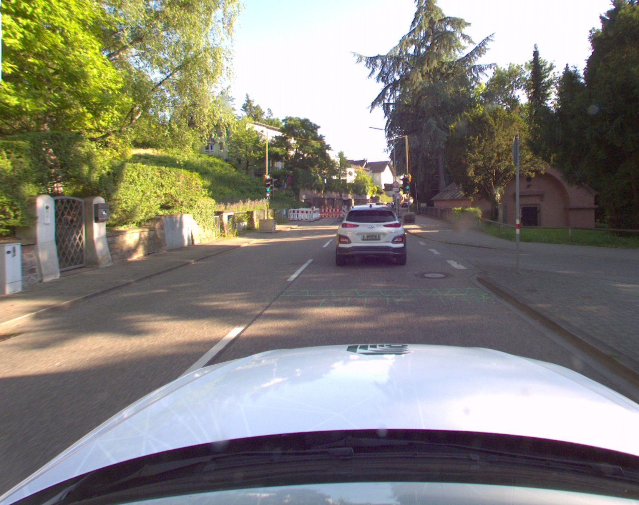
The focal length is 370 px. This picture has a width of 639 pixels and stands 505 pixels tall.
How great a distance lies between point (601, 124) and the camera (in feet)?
35.6

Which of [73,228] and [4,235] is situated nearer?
[4,235]

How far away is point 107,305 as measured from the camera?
737 centimetres

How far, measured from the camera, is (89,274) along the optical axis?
400 inches

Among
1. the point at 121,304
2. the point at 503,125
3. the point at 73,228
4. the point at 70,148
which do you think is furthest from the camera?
the point at 503,125

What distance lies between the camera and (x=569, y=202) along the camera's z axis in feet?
76.2

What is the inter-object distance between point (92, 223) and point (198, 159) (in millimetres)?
41422

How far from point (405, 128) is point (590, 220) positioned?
810 inches

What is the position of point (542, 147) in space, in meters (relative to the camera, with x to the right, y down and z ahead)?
(9.01, -4.11, 13.48)

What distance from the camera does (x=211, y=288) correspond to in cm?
797

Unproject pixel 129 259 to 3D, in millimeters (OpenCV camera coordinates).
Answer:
(-5465, 125, 12082)

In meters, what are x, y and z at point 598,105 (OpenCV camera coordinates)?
(9.21, -4.69, 10.61)

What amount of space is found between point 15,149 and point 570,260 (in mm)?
13321

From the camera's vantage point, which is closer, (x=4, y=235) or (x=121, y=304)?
(x=121, y=304)

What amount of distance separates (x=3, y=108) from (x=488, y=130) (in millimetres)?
18764

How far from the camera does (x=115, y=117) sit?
10.7 metres

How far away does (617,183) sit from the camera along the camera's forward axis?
11.7m

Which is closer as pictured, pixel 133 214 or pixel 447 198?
pixel 133 214

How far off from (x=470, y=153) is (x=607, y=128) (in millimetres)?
7482

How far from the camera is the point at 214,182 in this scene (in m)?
39.8

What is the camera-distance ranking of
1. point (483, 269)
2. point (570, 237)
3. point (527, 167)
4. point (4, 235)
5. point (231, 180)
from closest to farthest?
point (483, 269)
point (4, 235)
point (570, 237)
point (527, 167)
point (231, 180)

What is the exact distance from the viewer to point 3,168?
8213 mm

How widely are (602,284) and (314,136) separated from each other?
2172 inches
